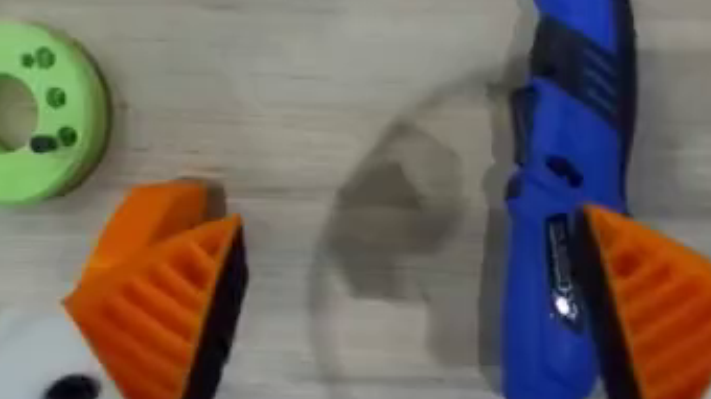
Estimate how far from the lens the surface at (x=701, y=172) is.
0.353 m.

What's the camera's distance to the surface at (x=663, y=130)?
0.354 m.

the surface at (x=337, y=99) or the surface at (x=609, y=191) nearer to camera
The surface at (x=609, y=191).

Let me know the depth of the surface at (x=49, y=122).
0.369 m.

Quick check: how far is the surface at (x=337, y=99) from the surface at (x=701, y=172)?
0.177 m.

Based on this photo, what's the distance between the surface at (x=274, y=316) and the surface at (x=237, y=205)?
0.058 m.

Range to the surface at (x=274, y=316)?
0.383 m.

